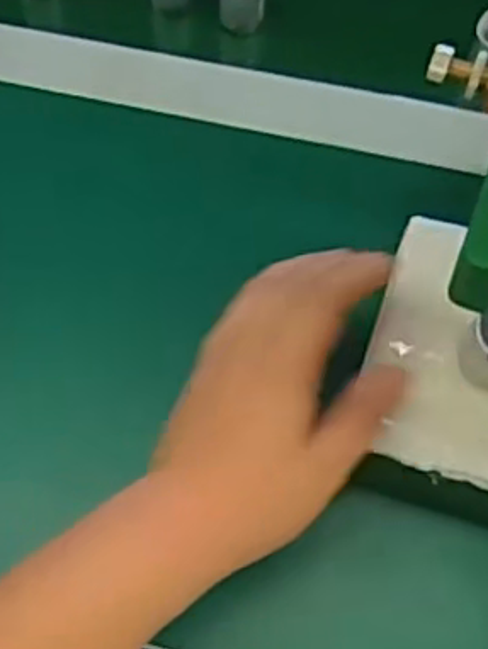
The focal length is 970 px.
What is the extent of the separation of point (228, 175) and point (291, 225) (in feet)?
0.164

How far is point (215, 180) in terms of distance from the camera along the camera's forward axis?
598 millimetres

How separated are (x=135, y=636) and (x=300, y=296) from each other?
16.1 centimetres

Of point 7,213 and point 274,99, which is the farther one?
point 274,99

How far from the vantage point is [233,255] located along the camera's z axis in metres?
0.606

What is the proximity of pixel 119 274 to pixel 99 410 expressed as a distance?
0.083 meters

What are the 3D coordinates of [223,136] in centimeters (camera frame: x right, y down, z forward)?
(-1.3, -11.3, 59.5)

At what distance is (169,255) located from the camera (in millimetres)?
595

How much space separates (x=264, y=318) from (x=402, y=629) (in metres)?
0.170

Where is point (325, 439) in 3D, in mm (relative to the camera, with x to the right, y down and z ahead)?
(34, 49, 410)

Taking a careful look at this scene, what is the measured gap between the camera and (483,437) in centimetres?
44.6

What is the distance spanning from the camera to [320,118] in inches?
24.22

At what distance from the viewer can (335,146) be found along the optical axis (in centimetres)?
60.4

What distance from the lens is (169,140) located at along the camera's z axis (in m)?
0.587

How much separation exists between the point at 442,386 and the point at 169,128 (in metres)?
0.241

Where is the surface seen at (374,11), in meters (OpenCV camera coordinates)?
(0.105, -0.252, 0.807)

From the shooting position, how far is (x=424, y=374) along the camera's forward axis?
45.4 cm

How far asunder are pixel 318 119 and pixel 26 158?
0.599ft

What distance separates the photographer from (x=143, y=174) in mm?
585
